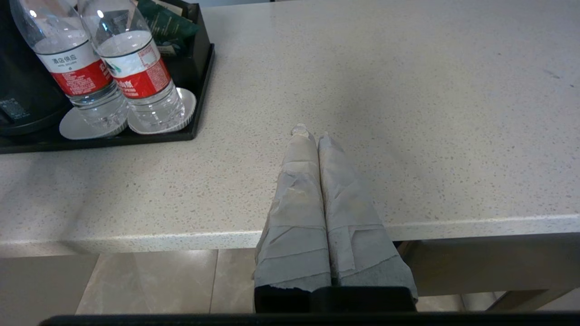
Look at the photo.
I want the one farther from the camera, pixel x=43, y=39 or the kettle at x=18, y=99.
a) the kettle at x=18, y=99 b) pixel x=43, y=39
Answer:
a
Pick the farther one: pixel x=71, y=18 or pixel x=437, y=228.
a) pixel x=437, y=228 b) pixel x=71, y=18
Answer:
b
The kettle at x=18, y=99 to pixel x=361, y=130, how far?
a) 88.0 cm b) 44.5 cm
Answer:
b
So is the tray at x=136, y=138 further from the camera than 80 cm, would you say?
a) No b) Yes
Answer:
a
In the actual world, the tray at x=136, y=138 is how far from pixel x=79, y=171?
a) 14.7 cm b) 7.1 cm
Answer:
b
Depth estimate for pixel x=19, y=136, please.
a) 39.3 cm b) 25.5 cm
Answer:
a
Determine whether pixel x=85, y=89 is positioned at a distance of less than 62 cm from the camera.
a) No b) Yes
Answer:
b
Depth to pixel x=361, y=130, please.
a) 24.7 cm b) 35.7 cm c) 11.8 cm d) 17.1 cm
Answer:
b
